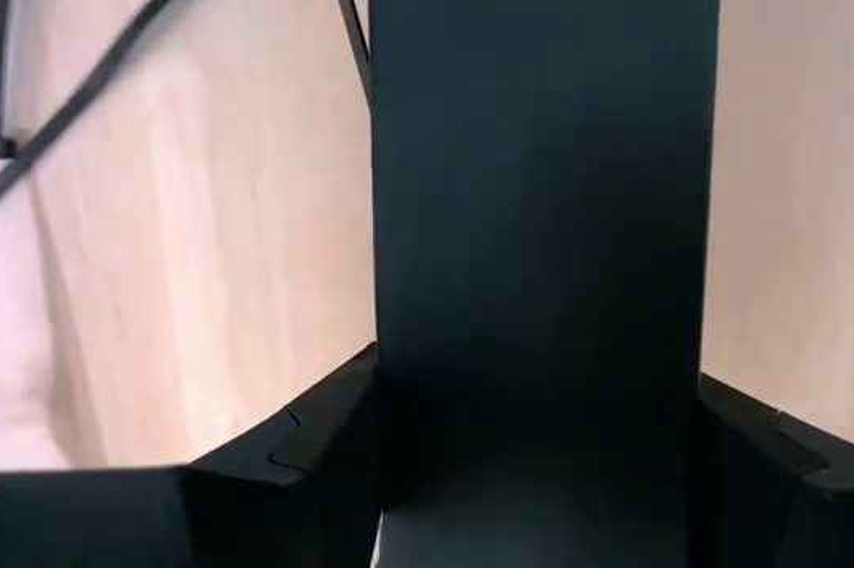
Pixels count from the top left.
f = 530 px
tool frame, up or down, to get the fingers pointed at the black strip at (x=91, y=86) up
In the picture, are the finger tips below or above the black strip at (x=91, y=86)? Below.
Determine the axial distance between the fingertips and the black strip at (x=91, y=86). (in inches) 3.2
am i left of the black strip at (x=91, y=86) No.
